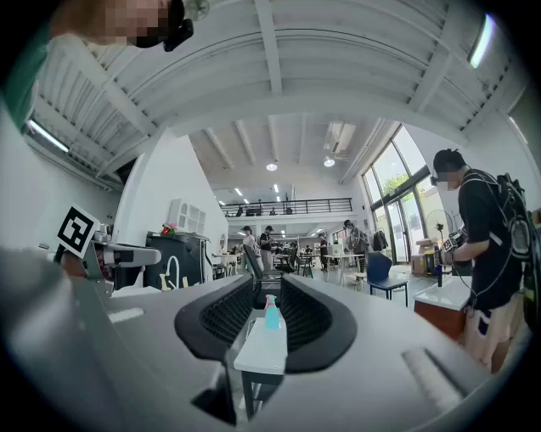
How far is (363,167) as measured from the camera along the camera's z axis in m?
4.60

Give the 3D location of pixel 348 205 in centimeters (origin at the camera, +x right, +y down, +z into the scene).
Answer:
(393.8, -49.5, 590.9)

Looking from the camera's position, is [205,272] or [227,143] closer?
[205,272]

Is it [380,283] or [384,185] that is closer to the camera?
[380,283]

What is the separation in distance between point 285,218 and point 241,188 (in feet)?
9.94

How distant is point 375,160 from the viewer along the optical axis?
163.18 inches

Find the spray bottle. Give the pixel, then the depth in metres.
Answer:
(272,313), 0.591 metres

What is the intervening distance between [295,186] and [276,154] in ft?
6.34

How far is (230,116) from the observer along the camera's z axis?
1.16 m

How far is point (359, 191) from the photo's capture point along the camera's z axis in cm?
518.3

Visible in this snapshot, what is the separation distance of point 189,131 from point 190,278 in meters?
1.70

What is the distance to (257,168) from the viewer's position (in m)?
6.88

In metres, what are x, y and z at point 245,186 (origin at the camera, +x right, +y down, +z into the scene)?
(-1.326, -1.602, 6.726)

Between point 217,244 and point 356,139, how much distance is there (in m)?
6.68

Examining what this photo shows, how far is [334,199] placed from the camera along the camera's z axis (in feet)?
19.67

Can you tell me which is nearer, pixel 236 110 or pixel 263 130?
pixel 236 110

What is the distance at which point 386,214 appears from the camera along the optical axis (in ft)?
12.83

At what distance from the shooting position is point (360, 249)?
2.48m
